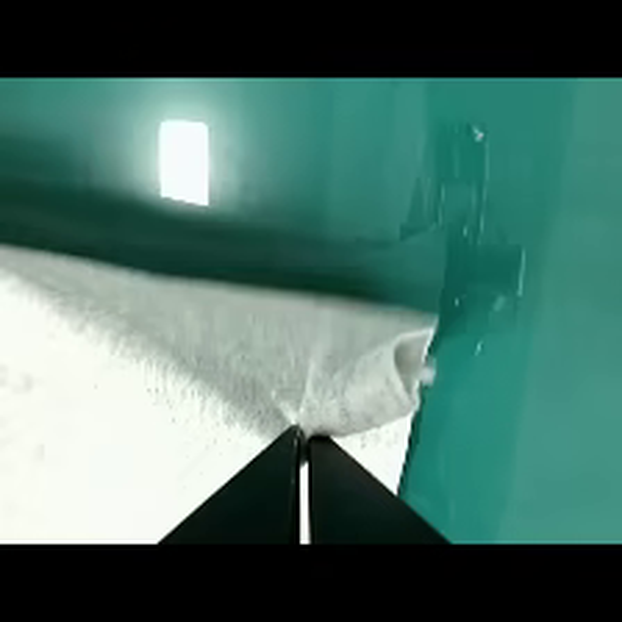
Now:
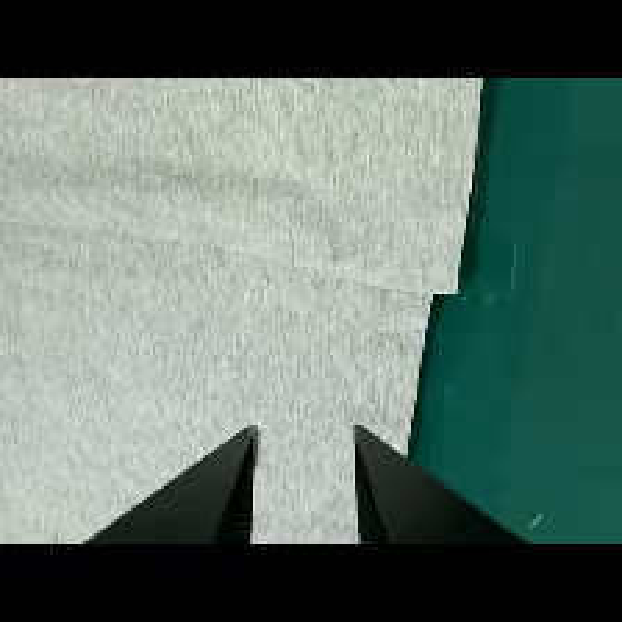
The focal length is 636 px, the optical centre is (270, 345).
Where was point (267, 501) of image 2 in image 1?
out of view
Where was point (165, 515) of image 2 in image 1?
on the gripper
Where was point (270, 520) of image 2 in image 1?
out of view
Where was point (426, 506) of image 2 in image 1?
on the gripper
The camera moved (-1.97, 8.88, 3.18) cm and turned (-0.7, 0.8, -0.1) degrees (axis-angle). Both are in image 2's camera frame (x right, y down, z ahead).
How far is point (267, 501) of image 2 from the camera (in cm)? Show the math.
In image 1: out of view, so can't triangulate
Estimated depth: about 35.5 cm
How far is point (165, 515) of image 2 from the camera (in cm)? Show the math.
In image 1: it moves with the camera, so can't triangulate
Estimated depth: about 11.3 cm
